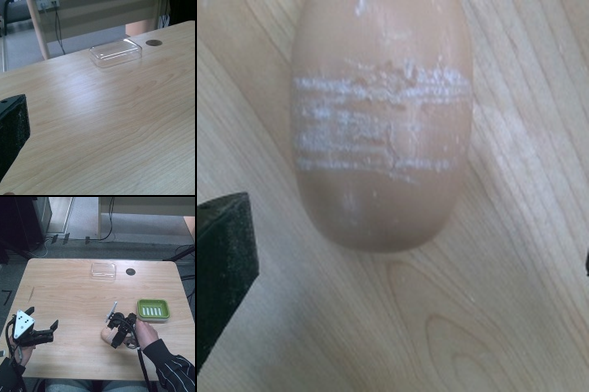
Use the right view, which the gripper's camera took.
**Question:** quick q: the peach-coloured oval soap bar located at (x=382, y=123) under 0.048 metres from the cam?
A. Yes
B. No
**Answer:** B

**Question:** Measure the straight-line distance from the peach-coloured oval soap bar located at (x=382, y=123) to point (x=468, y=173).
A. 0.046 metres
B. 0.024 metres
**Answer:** A

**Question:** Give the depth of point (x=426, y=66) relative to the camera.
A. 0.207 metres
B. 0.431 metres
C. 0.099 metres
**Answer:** C

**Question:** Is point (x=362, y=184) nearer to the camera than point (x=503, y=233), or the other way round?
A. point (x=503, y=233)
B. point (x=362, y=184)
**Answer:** B

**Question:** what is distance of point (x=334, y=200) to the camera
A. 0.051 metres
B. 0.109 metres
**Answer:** B

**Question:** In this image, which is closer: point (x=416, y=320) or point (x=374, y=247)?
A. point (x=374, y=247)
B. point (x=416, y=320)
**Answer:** A

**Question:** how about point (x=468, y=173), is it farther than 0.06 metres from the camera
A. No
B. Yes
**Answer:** B

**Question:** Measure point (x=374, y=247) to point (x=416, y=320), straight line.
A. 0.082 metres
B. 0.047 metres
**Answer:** B

